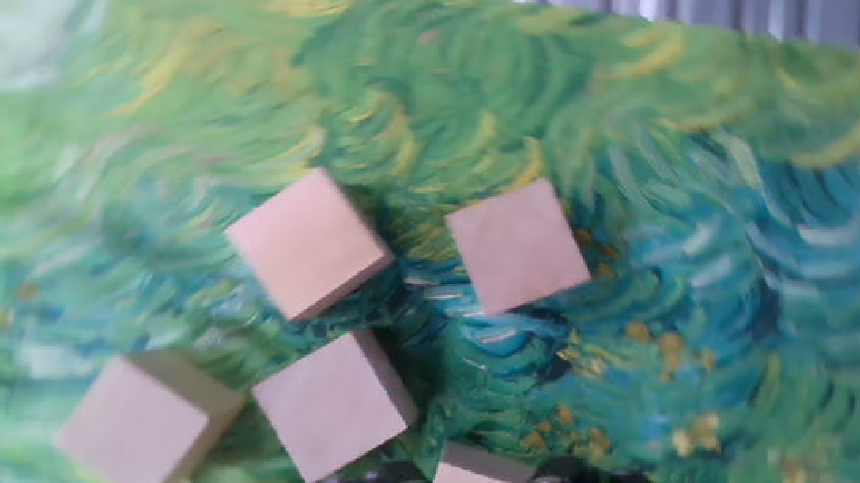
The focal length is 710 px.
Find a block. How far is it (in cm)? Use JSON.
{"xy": [522, 256], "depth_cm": 36.8}
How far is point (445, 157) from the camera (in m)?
0.43
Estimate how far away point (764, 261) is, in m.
0.43
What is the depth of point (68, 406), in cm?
41.8
